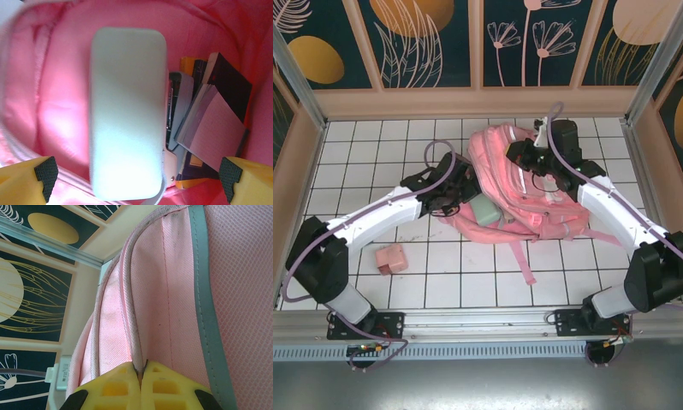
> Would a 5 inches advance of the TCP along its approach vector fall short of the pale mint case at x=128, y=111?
No.
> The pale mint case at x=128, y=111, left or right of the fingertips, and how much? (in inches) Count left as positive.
0.3
